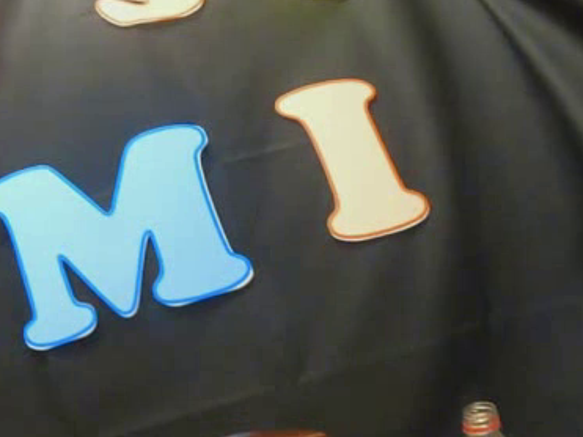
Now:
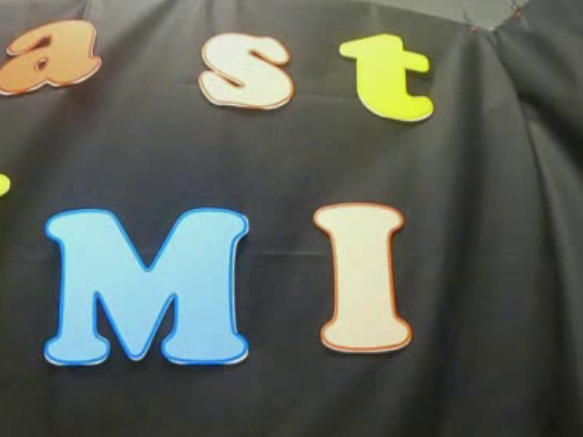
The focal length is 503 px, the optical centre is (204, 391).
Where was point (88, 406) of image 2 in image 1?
[95, 384]
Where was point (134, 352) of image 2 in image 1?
[125, 309]
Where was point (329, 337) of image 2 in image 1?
[338, 229]
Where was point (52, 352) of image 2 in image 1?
[34, 337]
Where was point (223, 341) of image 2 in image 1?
[222, 266]
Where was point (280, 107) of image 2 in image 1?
[196, 12]
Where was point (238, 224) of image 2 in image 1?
[193, 136]
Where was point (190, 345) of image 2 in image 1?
[185, 280]
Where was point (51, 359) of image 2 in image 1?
[35, 345]
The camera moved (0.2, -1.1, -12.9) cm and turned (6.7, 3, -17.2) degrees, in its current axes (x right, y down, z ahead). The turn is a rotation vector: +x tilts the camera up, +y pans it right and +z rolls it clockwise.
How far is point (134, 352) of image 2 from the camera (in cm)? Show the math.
In image 1: (125, 309)
Lens distortion: too large to triangulate
Estimated depth ≈ 84.0 cm
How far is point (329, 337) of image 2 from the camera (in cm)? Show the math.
In image 1: (338, 229)
Lens distortion: too large to triangulate
Estimated depth ≈ 84.6 cm
